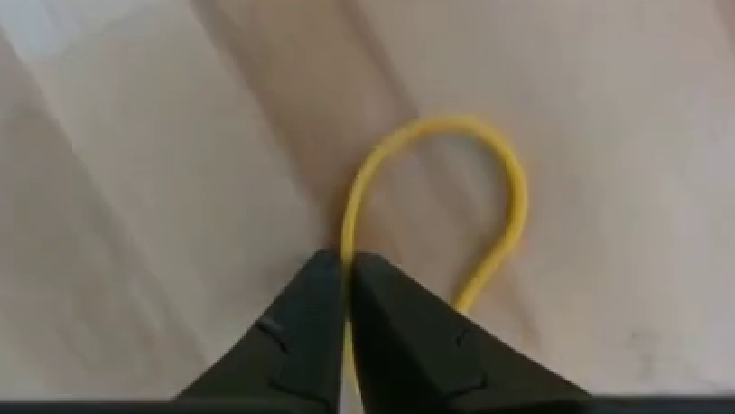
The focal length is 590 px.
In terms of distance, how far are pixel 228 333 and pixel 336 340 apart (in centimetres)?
2.7

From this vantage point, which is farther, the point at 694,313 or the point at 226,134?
the point at 694,313

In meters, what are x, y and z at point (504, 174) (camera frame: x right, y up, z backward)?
(0.021, 0.005, -0.097)

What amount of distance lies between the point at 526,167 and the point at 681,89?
0.092 feet

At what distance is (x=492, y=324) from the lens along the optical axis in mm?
102

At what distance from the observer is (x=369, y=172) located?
92mm

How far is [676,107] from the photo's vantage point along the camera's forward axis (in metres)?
0.100

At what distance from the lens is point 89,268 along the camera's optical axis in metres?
0.086

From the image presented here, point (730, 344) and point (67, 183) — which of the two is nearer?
point (67, 183)

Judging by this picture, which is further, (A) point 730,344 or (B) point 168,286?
(A) point 730,344

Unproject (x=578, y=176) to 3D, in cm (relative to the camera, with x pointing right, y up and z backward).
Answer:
(3.4, 0.5, -9.9)

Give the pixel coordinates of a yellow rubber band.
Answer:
(450, 194)

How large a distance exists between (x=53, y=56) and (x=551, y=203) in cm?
8.0

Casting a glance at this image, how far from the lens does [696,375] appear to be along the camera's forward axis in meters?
0.113

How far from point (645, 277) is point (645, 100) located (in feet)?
0.098

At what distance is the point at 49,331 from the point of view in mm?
87

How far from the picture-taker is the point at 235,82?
0.277 feet

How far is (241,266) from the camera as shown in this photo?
9.1 cm
